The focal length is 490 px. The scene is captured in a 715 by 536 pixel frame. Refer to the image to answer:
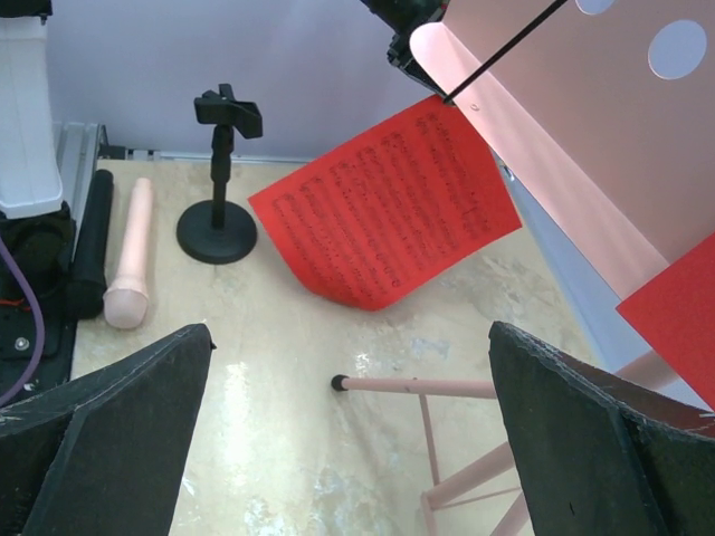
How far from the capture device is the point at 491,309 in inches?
28.77

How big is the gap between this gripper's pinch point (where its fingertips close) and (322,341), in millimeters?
486

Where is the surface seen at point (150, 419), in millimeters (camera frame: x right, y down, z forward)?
(-45, 33, 103)

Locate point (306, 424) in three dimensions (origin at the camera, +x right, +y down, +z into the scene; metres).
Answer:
(-0.059, 0.181, 0.557)

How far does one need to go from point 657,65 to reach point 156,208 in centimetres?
64.4

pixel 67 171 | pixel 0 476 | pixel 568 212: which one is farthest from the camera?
pixel 67 171

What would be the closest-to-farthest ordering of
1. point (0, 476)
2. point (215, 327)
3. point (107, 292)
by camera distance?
point (0, 476), point (107, 292), point (215, 327)

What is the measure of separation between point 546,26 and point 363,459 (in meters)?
0.472

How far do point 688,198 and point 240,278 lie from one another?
54.9 centimetres

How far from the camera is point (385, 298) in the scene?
2.135 ft

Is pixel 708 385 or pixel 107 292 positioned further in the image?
pixel 107 292

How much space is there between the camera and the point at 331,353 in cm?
62.0

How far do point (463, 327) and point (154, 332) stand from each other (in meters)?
0.413

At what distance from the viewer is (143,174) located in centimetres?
71.8

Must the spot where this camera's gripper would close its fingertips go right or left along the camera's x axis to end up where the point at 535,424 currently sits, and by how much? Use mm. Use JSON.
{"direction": "right", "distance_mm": 45}

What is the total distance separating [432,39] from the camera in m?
0.256

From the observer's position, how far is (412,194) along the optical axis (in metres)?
0.607

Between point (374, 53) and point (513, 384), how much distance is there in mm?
713

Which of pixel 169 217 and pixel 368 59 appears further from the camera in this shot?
pixel 368 59

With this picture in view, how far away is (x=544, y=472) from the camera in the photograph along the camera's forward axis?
0.348 feet

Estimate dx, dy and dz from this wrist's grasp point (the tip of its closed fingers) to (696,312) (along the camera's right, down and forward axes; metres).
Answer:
(0.122, -0.013, 0.022)

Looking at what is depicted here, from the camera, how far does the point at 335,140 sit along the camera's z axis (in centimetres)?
86.3

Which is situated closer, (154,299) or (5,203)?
(5,203)

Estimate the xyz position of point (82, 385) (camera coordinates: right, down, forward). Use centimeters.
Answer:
(-5.3, 2.3, 9.2)

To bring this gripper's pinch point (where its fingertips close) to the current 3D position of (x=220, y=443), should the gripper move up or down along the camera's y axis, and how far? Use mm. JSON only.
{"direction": "down", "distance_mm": 163}

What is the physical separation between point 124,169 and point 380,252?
405 mm

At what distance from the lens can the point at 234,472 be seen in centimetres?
50.7
